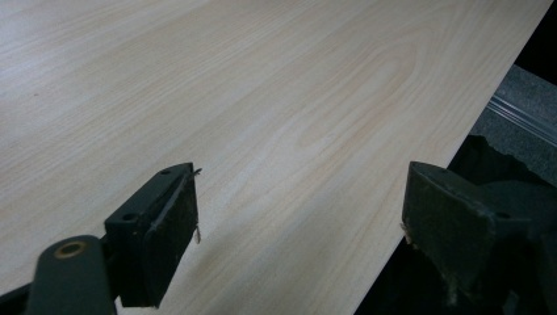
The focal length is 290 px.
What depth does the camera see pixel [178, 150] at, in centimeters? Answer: approximately 14.2 centimeters
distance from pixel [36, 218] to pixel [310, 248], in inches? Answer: approximately 4.6 inches
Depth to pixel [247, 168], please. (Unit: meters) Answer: approximately 0.141 meters
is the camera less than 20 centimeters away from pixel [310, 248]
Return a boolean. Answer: true
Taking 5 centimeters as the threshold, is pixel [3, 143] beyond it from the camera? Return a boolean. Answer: true
